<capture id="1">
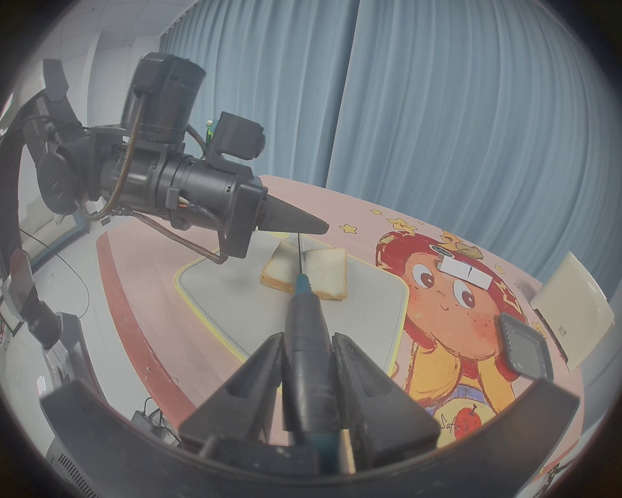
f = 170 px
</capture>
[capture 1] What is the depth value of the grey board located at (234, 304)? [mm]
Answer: 163 mm.
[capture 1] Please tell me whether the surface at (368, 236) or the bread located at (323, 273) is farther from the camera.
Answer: The surface at (368, 236).
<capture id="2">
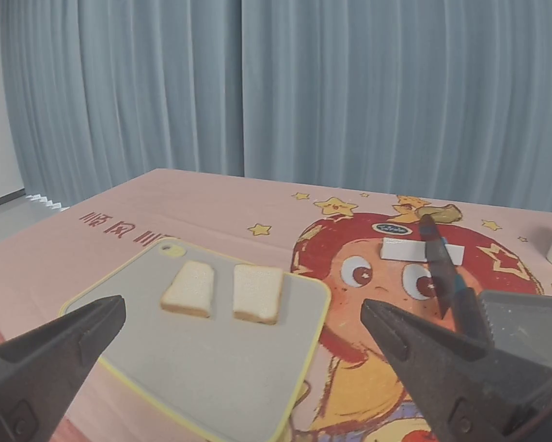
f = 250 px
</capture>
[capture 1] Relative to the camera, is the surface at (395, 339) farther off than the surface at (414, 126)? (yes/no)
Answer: No.
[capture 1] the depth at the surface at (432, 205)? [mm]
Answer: 799 mm.
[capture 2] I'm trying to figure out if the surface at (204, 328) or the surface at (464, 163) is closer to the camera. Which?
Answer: The surface at (204, 328).
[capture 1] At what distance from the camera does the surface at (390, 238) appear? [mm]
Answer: 328 mm.
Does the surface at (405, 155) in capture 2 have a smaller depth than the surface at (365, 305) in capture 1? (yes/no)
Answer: No.
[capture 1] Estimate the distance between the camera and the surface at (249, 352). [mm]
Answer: 126 mm.
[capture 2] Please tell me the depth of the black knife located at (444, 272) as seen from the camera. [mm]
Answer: 246 mm.
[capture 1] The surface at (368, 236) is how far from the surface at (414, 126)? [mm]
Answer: 801 mm.
